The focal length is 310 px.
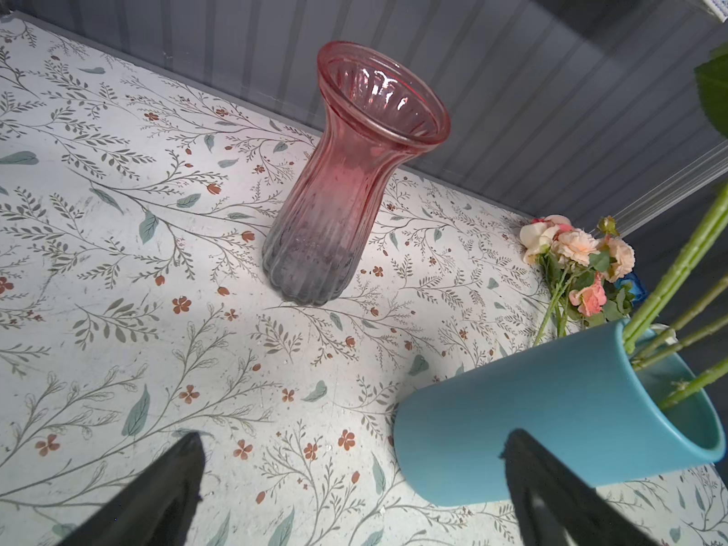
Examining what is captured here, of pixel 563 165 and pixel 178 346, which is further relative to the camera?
pixel 563 165

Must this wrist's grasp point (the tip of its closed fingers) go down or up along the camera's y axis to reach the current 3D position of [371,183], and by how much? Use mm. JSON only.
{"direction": "up", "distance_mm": 113}

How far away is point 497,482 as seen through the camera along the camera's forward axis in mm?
216

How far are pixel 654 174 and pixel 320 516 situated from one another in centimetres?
85.4

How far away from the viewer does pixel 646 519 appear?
396 millimetres

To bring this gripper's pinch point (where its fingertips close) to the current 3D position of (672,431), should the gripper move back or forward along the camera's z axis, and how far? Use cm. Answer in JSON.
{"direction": "forward", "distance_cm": 4.7}

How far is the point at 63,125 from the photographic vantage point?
1.058 feet

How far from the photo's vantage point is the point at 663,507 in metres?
0.419

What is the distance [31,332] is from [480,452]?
34.3 centimetres

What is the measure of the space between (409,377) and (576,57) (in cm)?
52.3

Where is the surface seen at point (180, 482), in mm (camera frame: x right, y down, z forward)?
(-49, 52, 80)

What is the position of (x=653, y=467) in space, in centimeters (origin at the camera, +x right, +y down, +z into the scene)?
(14.3, 9.0, 15.6)

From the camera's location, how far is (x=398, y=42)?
45.7cm

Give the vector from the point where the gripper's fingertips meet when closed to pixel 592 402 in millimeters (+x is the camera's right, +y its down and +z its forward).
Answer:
(121, 12, 67)

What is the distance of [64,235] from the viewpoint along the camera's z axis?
26.9cm

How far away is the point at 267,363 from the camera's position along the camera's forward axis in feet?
0.950

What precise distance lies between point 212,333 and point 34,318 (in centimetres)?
12.8

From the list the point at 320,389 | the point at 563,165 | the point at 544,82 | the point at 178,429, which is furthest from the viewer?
the point at 563,165

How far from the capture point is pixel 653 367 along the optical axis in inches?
7.56

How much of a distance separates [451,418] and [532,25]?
519 mm

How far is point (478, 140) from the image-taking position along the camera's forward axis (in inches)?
23.11

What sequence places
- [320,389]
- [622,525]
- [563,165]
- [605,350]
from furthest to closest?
[563,165] > [320,389] > [605,350] > [622,525]

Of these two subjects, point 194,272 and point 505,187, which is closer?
point 194,272

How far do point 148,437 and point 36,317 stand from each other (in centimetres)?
12.6

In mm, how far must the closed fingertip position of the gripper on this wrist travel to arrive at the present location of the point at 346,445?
214

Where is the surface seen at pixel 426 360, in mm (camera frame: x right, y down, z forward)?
(75, 99, 374)
